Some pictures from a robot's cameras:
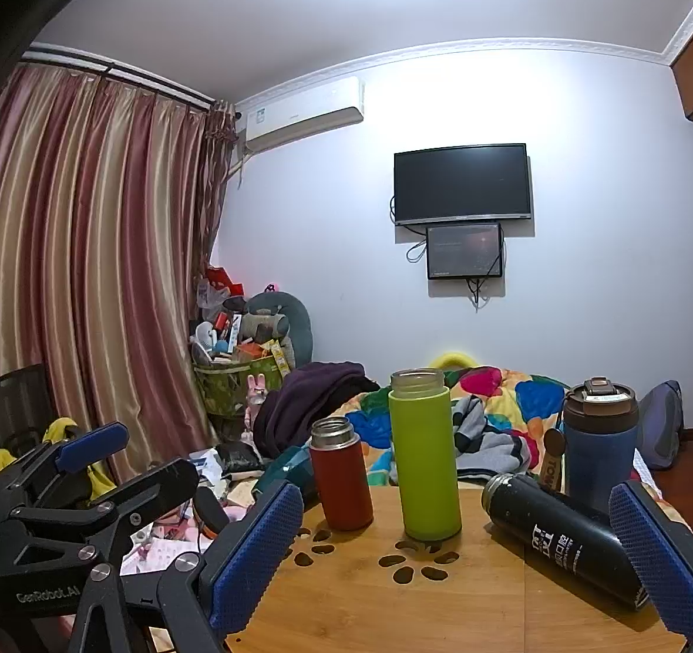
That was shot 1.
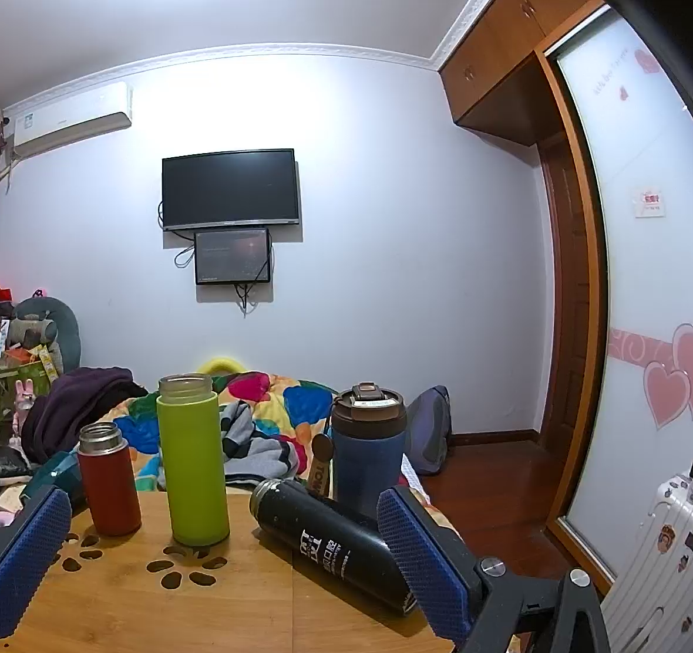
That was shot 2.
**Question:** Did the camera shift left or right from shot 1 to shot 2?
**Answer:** right

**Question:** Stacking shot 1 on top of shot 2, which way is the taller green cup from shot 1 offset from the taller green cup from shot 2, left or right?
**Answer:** right

